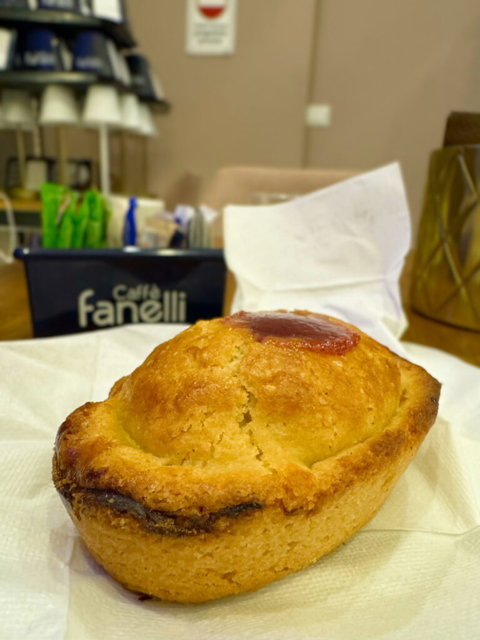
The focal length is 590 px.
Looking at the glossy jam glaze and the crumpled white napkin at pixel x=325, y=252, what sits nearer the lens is the glossy jam glaze.
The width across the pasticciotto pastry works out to 62 millimetres.
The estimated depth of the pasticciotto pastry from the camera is 138 millimetres.
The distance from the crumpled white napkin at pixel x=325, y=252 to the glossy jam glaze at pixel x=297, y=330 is 99 millimetres.
